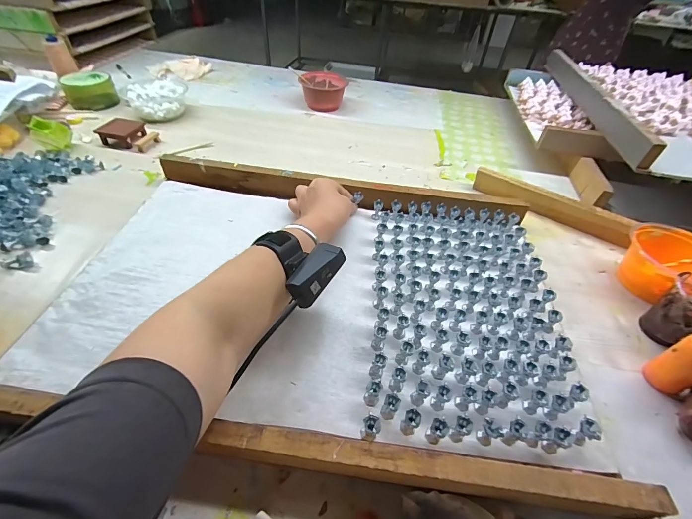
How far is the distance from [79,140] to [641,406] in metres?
0.964

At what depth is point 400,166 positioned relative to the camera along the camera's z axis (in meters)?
0.659

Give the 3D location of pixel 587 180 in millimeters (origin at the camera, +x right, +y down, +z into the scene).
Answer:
(459, -151, 622)

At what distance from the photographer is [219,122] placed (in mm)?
756

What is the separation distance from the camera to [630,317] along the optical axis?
42.7cm

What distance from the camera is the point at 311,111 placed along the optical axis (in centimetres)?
83.1

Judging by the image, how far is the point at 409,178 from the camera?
0.631 meters

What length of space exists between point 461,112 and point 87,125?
90.2cm

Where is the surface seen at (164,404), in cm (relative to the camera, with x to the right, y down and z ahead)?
(-10.6, 8.4, 19.0)

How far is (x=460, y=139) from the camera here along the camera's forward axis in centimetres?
77.5

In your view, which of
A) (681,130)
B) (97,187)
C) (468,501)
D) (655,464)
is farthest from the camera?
(681,130)

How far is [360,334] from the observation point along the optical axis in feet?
1.224

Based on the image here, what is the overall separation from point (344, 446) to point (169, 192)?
464mm

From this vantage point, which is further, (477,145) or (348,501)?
(477,145)

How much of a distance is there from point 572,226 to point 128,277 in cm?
67.8

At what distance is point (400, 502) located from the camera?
266mm

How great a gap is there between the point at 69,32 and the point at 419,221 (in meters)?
1.065

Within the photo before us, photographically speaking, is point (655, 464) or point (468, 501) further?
point (655, 464)

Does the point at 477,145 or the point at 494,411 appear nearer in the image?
the point at 494,411

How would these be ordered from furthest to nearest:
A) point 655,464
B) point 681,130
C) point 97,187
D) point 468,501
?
point 681,130
point 97,187
point 655,464
point 468,501

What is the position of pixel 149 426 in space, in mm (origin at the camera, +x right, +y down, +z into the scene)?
(-108, 92, 180)

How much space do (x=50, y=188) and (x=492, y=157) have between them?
2.728ft

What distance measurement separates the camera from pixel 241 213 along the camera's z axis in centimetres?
50.8
